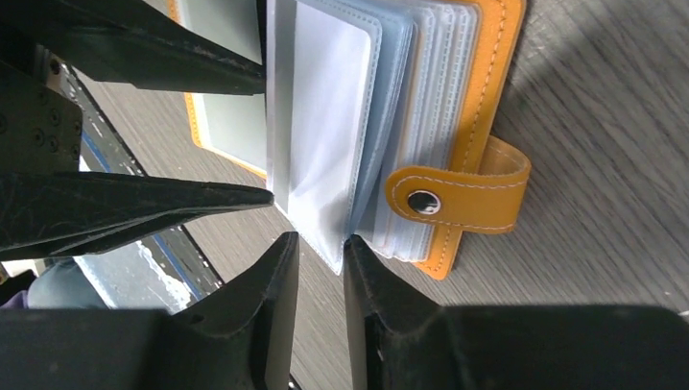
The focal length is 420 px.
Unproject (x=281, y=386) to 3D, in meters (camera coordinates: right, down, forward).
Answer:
(-0.015, 0.046, 0.098)

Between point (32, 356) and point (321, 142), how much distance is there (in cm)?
11.1

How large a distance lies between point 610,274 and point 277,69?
0.12 m

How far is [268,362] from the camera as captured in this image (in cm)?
7.6

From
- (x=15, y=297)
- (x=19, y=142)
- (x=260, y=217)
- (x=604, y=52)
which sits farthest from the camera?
(x=15, y=297)

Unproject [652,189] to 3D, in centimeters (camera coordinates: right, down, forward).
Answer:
(7.7, -0.1, 10.6)

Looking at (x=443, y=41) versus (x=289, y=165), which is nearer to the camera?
(x=443, y=41)

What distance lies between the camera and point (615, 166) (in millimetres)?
109

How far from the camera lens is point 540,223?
5.10 inches

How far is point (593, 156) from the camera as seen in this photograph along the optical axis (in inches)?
4.37

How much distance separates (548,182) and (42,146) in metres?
0.16

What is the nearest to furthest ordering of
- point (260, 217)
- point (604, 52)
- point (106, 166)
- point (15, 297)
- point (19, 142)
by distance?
point (604, 52) < point (19, 142) < point (260, 217) < point (106, 166) < point (15, 297)

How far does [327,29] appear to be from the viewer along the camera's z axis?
0.12 metres

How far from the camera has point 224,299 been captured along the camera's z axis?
0.281ft

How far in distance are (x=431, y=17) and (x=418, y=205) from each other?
5.2cm

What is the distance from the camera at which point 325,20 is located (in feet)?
0.39

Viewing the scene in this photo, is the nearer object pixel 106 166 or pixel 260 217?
pixel 260 217

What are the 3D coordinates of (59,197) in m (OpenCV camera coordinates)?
(-0.075, 0.001, 0.105)

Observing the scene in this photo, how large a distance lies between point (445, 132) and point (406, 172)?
0.060 feet

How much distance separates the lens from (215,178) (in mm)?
254

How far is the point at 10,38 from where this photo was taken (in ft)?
0.41

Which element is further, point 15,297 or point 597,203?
point 15,297
